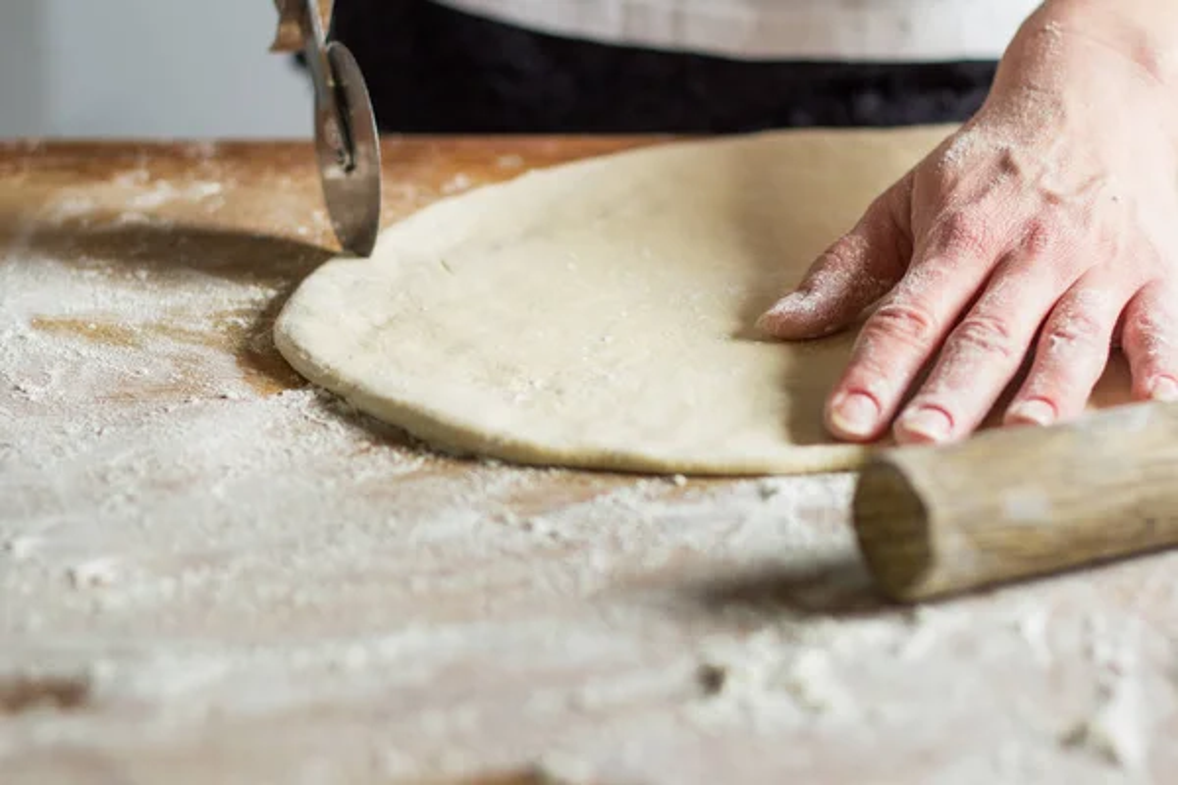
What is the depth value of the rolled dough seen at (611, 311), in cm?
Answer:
65.2
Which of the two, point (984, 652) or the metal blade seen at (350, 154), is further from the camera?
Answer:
metal blade seen at (350, 154)
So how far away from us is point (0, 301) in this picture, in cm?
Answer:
68.0
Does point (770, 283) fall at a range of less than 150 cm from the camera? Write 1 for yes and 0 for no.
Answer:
1
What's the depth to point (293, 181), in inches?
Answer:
31.5
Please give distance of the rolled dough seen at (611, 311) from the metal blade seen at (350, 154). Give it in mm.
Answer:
111
